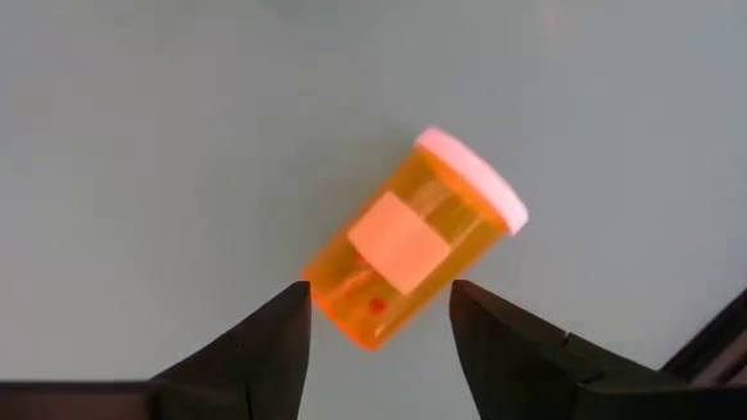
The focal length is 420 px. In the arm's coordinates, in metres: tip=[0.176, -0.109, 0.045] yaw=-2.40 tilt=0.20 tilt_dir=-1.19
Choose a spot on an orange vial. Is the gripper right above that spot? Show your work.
Orange vial: pixel (422, 236)
Where the gripper would land: (369, 277)
Offset right in the picture ≈ 0.015 m
Offset up in the picture ≈ 0.013 m
Picture right, in the arm's axes = (cos(yaw), sin(yaw)) = (cos(-2.40), sin(-2.40)) = (-0.737, -0.675)
Picture up, in the arm's axes = (-sin(yaw), cos(yaw)) = (0.675, -0.737)
Move = offset right * picture right + offset up * picture up = 0.015 * (-0.737, -0.675) + 0.013 * (0.675, -0.737) = (-0.002, -0.020) m
New position = tip + move = (0.176, -0.109) + (-0.002, -0.020) = (0.174, -0.129) m
Distance to move = sqrt((-0.002)^2 + (-0.020)^2) = 0.02010 m
Lined up (within 0.02 m)? 0.02010 >= 0.02, so no
